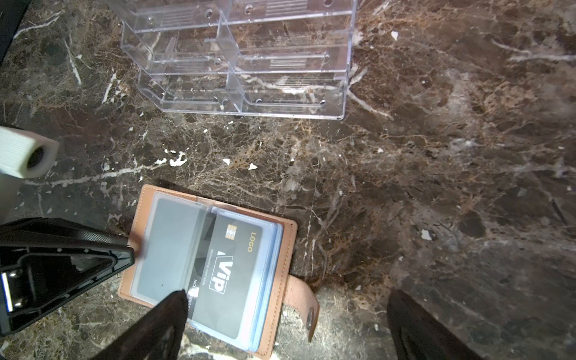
A string stretched from the card holder @ (291, 291) to the grey card @ (237, 236) would measure 62 millimetres.
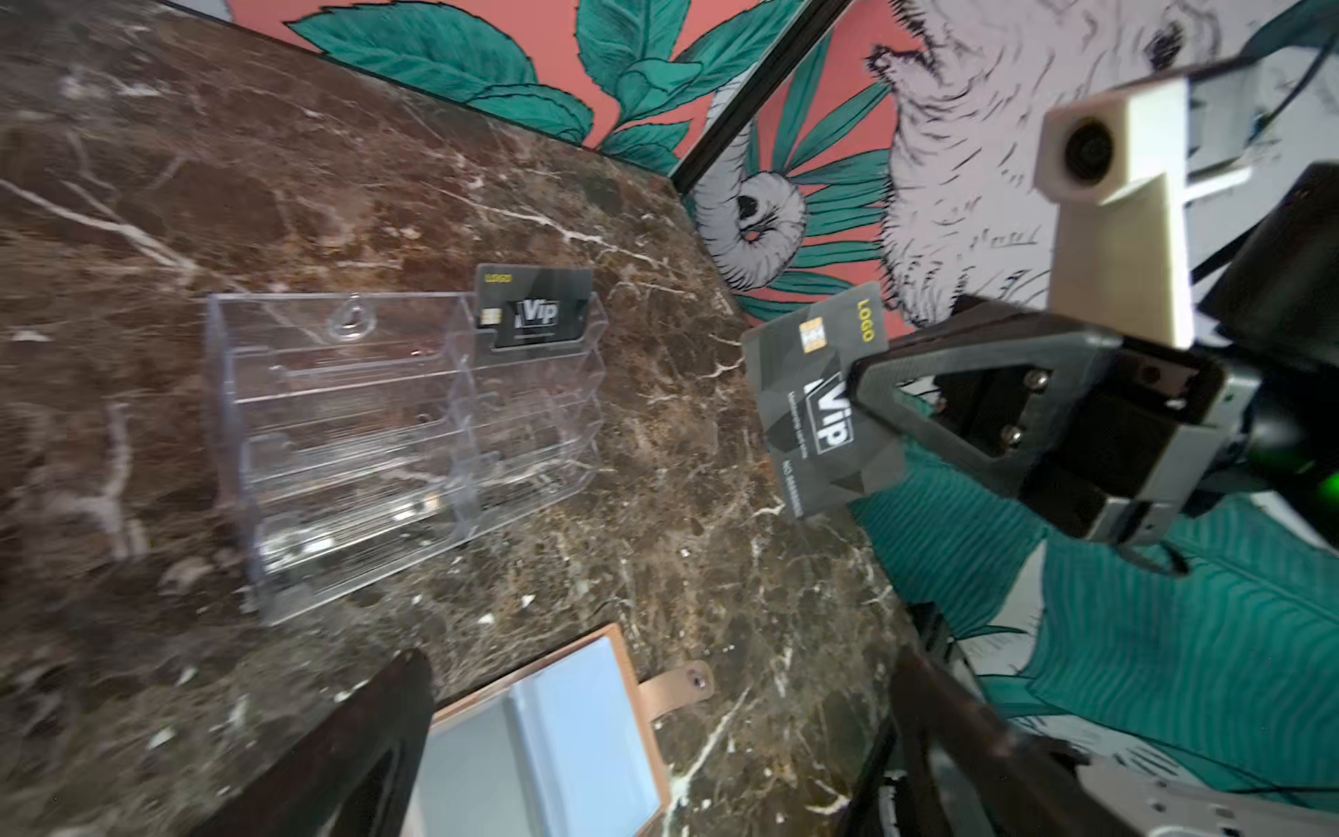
A string stretched from the dark grey card @ (834, 451) to the black credit card @ (532, 300) would measure 191 millimetres.
